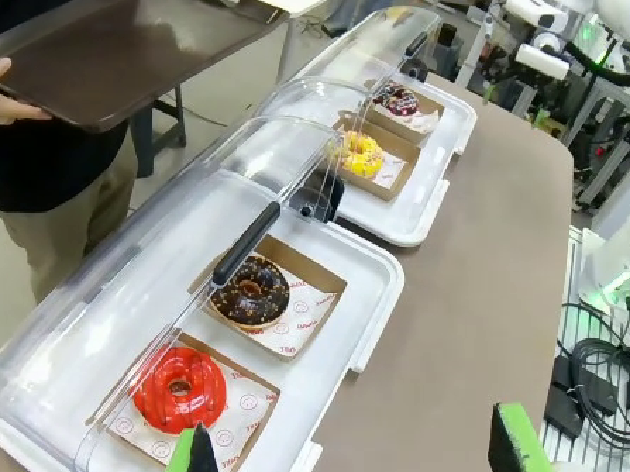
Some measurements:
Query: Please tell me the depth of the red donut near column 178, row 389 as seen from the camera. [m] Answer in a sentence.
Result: In this image, the depth of the red donut near column 178, row 389 is roughly 0.472m.
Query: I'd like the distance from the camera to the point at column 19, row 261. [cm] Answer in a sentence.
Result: The distance between the lens and the point at column 19, row 261 is 151.6cm.
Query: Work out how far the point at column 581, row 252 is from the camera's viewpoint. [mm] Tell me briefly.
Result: The point at column 581, row 252 sits 1042mm from the camera.
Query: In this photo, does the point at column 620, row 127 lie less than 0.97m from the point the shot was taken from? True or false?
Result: False.
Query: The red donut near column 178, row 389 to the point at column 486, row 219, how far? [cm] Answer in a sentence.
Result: The point at column 486, row 219 lies at a distance from the red donut near column 178, row 389 of about 56.1cm.
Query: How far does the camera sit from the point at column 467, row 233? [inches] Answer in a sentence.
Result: In camera coordinates, the point at column 467, row 233 has a depth of 30.3in.
